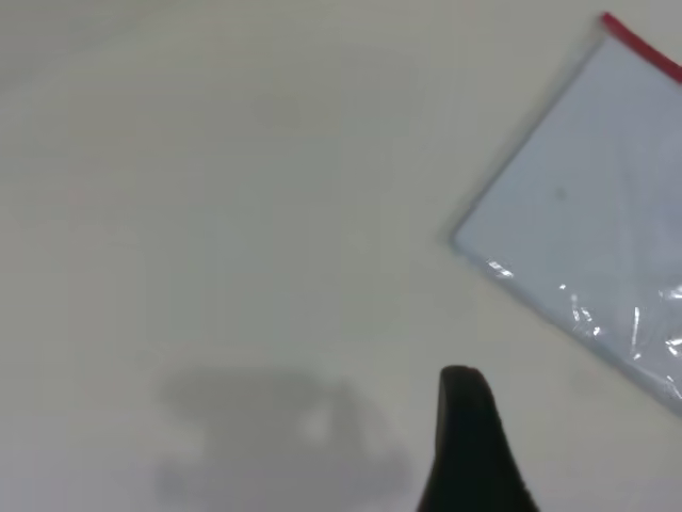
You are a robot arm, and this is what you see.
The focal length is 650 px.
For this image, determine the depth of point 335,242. 48.3 cm.
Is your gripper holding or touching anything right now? Nothing that I can see
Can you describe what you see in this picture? A shiny, clear-looking plastic bag or pouch with a red strip along one edge lies on a pale surface at the right, with a dark gripper finger at the bottom and a soft shadow to its left.
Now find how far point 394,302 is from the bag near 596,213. 17.2 cm.
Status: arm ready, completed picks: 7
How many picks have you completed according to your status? 7 picks
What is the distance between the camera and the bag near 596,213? 50.3 cm.
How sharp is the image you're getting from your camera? The image is rather soft and blurry.
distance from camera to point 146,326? 45.7 cm.
